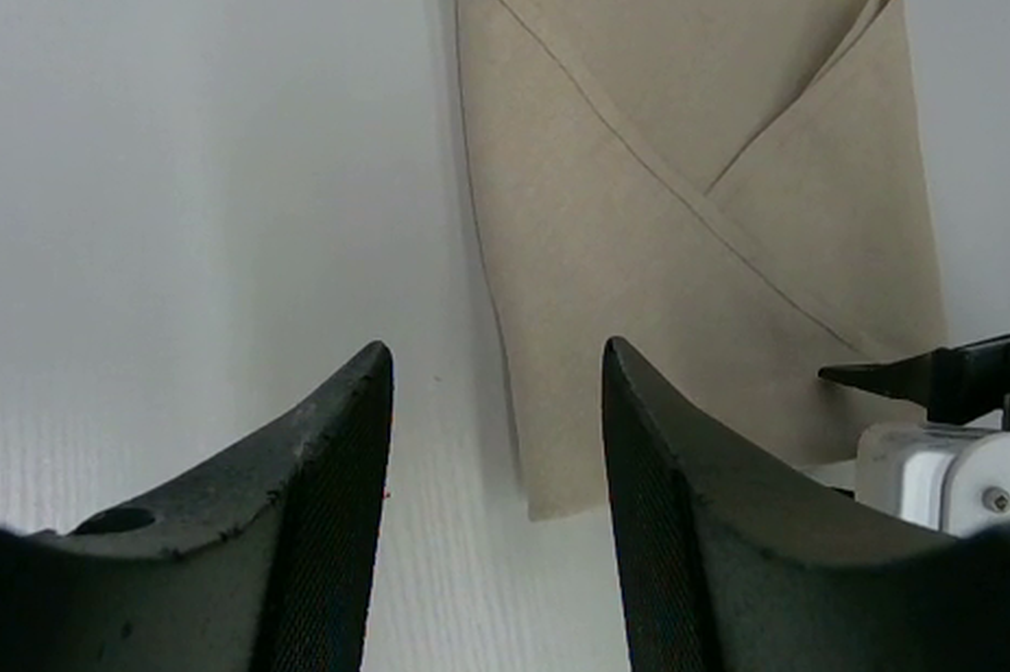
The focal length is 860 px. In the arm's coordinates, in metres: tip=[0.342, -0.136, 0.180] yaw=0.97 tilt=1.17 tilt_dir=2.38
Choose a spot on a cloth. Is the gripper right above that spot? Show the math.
Cloth: pixel (692, 116)
Going straight down, the gripper lands at: (328, 415)
Error right in the picture ≈ 0.155 m
Error up in the picture ≈ 0.133 m
Picture right, in the arm's axes = (cos(yaw), sin(yaw)) = (cos(0.97), sin(0.97)) = (0.565, 0.825)
Picture up, in the arm's axes = (-sin(yaw), cos(yaw)) = (-0.825, 0.565)
Move = error right · picture right + error up · picture up = 0.155 · (0.565, 0.825) + 0.133 · (-0.825, 0.565) = (-0.022, 0.203) m
Target = tip + move = (0.342, -0.136) + (-0.022, 0.203) = (0.320, 0.067) m
Distance to move = √((-0.022)² + 0.203²) = 0.204 m
Lined up (within 0.02 m)? 0.204 ≥ 0.02, so no
